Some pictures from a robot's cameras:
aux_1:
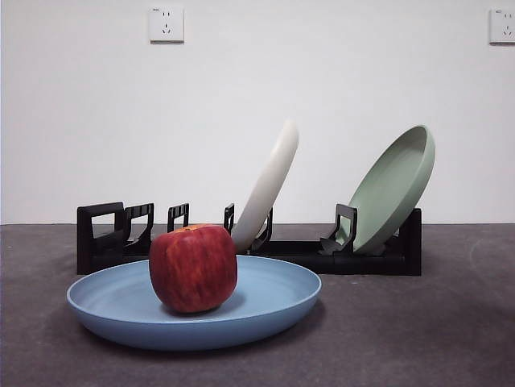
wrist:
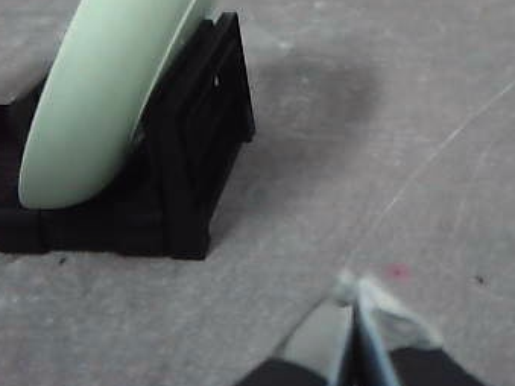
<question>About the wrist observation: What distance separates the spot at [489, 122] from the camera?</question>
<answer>About 39.6 cm</answer>
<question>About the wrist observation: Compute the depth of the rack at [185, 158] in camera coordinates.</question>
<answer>About 30.7 cm</answer>
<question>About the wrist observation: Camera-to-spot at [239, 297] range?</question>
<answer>About 30.7 cm</answer>
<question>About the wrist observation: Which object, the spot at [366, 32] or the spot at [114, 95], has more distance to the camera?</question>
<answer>The spot at [366, 32]</answer>
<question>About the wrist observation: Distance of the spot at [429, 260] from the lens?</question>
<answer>About 30.8 cm</answer>
